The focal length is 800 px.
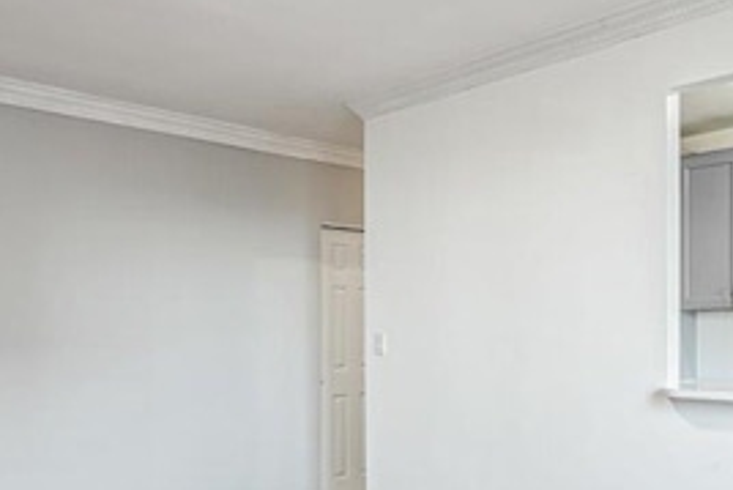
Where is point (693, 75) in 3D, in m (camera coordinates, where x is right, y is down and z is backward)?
(1.33, -0.68, -3.21)

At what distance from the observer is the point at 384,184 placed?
15.6ft

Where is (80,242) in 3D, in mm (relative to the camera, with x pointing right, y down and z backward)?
(-1642, 12, -4891)

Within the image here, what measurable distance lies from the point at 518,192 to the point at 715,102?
1329 millimetres

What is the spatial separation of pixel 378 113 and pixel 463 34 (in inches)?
44.6

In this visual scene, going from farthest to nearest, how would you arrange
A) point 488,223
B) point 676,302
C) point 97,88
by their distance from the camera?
point 97,88, point 488,223, point 676,302

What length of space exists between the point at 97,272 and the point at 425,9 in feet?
8.52

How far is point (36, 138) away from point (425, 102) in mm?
2205

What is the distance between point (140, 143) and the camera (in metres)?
5.20

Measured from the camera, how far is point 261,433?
5478mm

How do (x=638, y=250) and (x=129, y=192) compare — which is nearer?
(x=638, y=250)

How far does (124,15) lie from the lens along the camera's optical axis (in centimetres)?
368

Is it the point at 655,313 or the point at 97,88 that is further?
the point at 97,88

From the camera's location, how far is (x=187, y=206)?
17.5 ft

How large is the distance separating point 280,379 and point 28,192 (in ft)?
6.48

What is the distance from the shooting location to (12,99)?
4.74 m

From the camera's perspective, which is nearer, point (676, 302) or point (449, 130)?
point (676, 302)

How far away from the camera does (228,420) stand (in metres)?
5.35

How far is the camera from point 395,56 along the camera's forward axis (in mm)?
4071

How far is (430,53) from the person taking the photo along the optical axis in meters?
4.01

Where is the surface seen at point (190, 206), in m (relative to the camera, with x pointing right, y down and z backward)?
(-1.11, -0.22, -5.34)

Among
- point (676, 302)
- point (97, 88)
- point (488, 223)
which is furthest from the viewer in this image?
point (97, 88)

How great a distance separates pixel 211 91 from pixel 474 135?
61.9 inches
